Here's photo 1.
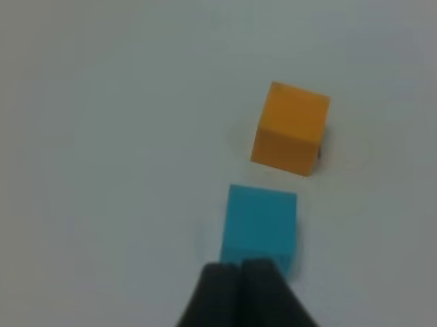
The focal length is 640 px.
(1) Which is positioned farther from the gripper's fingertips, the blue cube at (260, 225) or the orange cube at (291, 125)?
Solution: the orange cube
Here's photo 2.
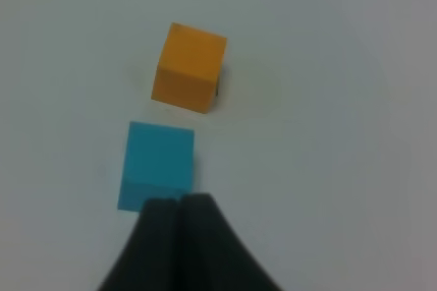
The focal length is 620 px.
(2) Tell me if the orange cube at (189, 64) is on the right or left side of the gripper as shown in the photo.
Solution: right
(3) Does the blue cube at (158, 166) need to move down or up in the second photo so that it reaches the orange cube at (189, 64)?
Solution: up
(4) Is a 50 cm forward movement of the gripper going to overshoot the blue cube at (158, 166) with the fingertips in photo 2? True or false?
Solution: true
